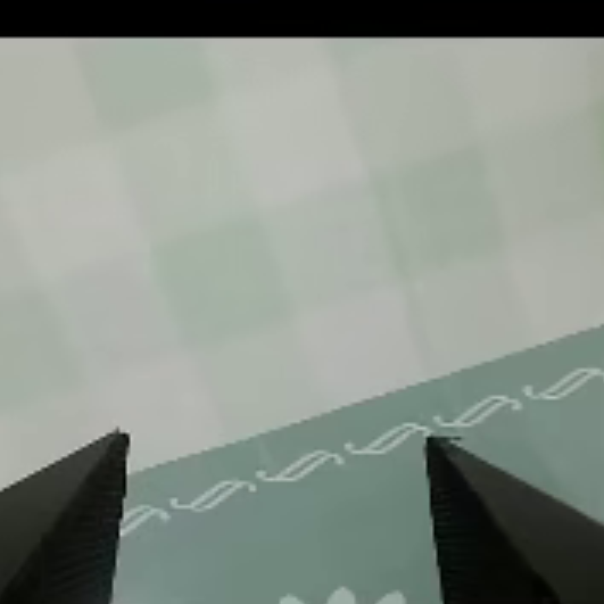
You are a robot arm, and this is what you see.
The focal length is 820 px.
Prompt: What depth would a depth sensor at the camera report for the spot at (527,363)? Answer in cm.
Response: 30.4

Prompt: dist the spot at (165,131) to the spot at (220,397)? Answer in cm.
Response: 9.6

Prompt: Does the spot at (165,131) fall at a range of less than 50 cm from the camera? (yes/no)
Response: yes

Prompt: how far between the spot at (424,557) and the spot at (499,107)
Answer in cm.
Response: 17.4

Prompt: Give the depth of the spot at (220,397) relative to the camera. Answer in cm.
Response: 29.8

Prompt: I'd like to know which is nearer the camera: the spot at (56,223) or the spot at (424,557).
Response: spot at (56,223)

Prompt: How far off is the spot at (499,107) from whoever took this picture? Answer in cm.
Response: 27.9

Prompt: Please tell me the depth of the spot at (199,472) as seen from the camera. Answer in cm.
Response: 30.6

